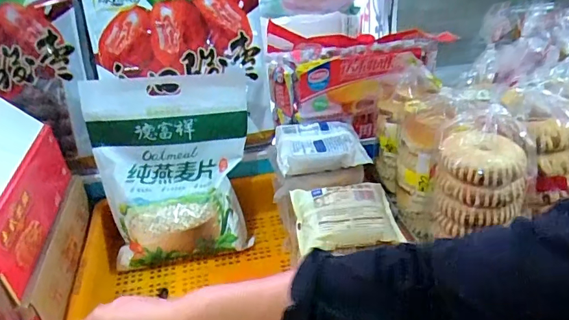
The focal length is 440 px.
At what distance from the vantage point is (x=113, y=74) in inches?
31.89

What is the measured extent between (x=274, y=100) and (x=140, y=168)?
0.912 ft

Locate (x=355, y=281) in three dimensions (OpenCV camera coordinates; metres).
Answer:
(0.057, 0.098, 0.353)

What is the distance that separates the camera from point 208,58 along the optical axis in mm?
829

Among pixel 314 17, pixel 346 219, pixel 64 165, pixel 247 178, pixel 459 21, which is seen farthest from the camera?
pixel 459 21

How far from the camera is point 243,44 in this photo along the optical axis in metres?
0.841

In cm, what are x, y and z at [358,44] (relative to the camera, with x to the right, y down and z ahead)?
(13.1, -20.4, 79.3)

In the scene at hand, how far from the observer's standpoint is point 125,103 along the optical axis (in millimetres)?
803

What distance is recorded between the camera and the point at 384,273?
1.139ft

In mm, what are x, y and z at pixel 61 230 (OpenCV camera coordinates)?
(-358, 113, 718)

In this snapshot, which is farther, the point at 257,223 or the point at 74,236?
the point at 257,223

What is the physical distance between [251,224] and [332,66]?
1.197ft

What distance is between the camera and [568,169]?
604mm

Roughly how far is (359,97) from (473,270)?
562 millimetres

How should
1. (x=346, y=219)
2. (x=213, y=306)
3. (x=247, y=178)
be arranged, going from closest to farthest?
1. (x=213, y=306)
2. (x=346, y=219)
3. (x=247, y=178)

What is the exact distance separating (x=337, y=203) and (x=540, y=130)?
11.91 inches

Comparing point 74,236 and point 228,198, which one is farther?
point 228,198

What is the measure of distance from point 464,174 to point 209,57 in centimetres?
49.7

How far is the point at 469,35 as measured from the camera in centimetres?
127.3

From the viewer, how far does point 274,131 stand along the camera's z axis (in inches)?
34.12

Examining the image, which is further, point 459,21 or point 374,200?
point 459,21

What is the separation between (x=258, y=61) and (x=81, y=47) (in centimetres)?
31.3

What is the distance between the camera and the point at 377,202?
705 millimetres
